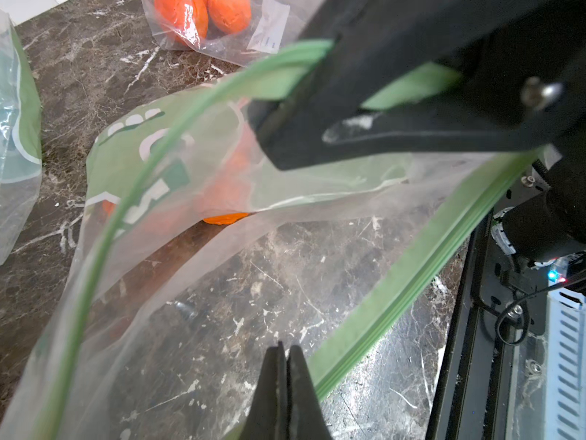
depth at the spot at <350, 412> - 21.7cm.
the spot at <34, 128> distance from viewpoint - 24.4cm.
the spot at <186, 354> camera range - 21.6cm.
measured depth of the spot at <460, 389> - 23.8cm.
